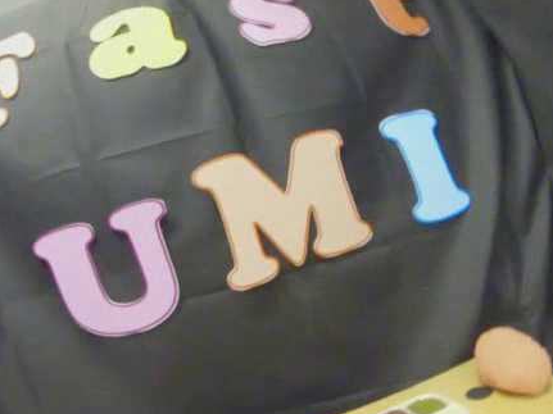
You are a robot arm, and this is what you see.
Of the point at 457,213 and the point at 295,339, the more remote from the camera is the point at 457,213.
From the viewpoint of this photo, the point at 148,54 is 99.4 centimetres away.
From the lens, the point at 484,241 is about 104.1 centimetres away.
Measured from the camera, the point at 69,12 is 98.5 centimetres away.
The point at 457,213 and the point at 148,54 sit about 92.3 centimetres from each other.
The direct distance between the point at 484,241 and the point at 332,372 works out to 56.5 centimetres.
The vector from the point at 295,339 to the point at 69,12 has a length of 118.0 centimetres.
The estimated depth of the point at 332,372 from the camera is 93.3 centimetres.
